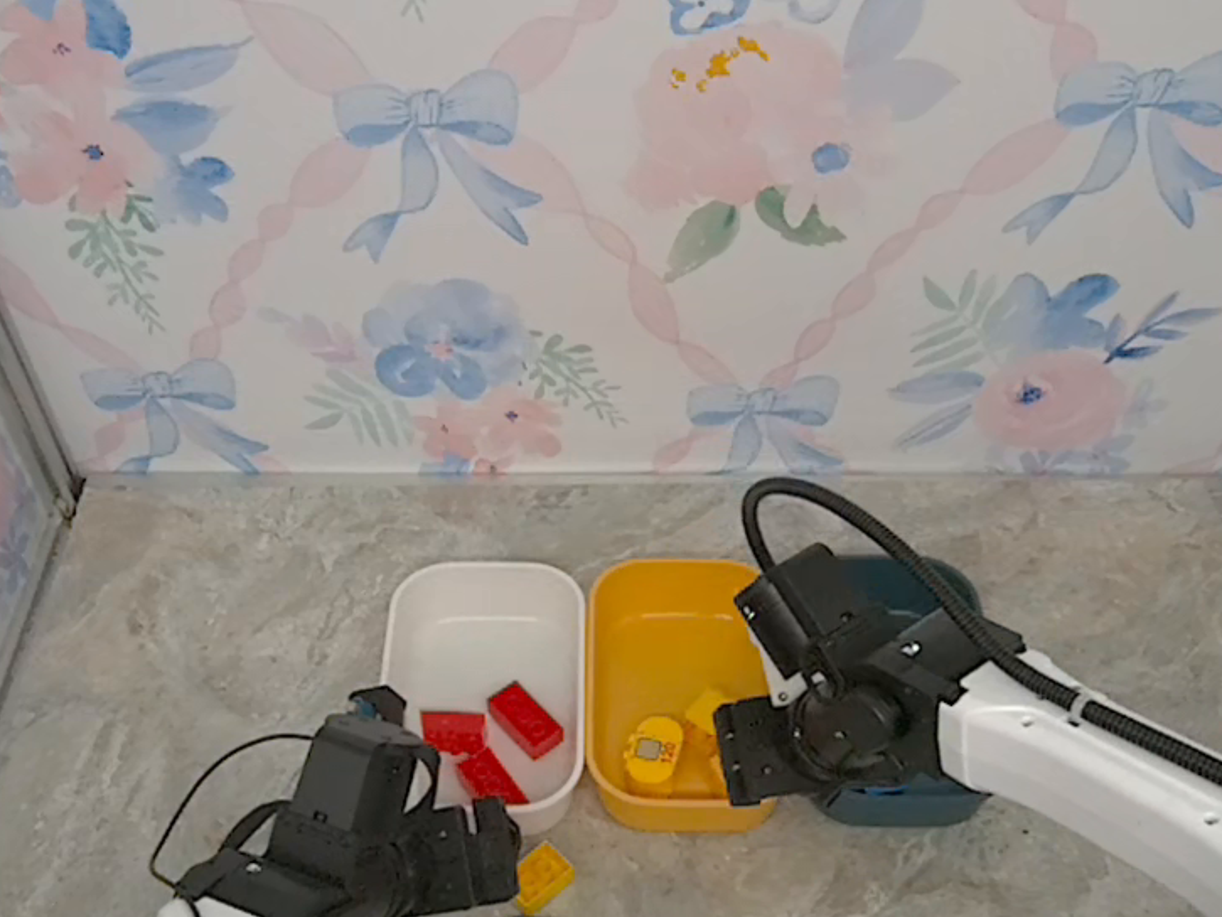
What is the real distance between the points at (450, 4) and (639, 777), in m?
0.596
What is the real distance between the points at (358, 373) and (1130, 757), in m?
0.817
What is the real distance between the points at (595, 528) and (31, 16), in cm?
61.3
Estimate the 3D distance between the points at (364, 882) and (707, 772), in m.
0.368
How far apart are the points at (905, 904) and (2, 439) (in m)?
0.906
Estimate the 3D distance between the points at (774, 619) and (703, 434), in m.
0.536
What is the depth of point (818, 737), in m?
0.736
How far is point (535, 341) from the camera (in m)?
1.149
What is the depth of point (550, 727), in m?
1.027
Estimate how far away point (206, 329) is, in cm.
113.3
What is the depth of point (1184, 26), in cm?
92.7
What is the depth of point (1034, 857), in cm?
98.5
